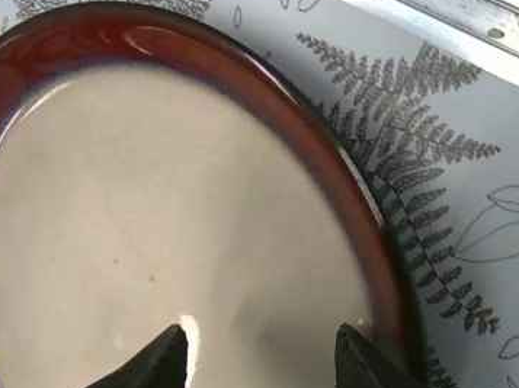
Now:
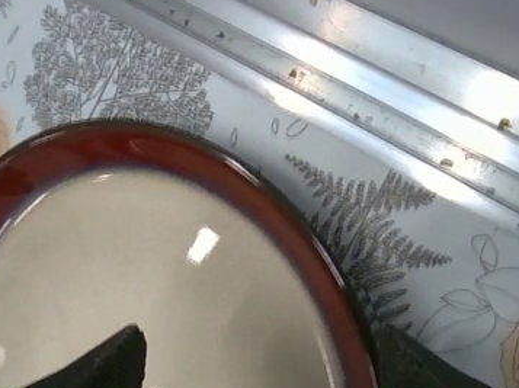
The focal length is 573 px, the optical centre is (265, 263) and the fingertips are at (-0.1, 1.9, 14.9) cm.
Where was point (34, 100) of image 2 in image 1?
out of view
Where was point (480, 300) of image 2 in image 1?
out of view
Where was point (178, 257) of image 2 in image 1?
[184, 167]
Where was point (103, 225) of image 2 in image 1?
[100, 134]
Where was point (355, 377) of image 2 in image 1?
[381, 296]
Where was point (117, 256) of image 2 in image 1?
[118, 168]
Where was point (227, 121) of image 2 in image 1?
out of view
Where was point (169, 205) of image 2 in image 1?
[170, 107]
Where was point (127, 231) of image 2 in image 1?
[126, 139]
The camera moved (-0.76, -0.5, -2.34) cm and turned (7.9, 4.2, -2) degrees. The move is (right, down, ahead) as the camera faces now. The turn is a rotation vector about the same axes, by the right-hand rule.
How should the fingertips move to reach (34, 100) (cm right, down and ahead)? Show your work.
Match in image 1: out of view, so can't triangulate
Depth ≈ 23.1 cm
Right of the camera = (x − centre x) × depth / focal length = (34 − 265) × 23.1 / 573 = -9.3 cm
Down from the camera = (y − centre y) × depth / focal length = (100 − 263) × 23.1 / 573 = -6.6 cm
From the fingertips = (right, down, depth) − fingertips = (-9.3, -6.6, 23.1) − (-0.1, 1.9, 14.9) = (-9.2, -8.5, 8.2) cm
If I closed now, would that point be between the fingertips? no
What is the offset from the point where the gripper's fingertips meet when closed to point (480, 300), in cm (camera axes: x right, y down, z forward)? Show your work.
Match in image 1: out of view, so can't triangulate
Depth ≈ 16.4 cm
Right of the camera = (x − centre x) × depth / focal length = (480 − 265) × 16.4 / 573 = 6.2 cm
Down from the camera = (y − centre y) × depth / focal length = (300 − 263) × 16.4 / 573 = 1.1 cm
From the fingertips = (right, down, depth) − fingertips = (6.2, 1.1, 16.4) − (-0.1, 1.9, 14.9) = (6.3, -0.8, 1.5) cm
If I closed now, would that point be between the fingertips? no
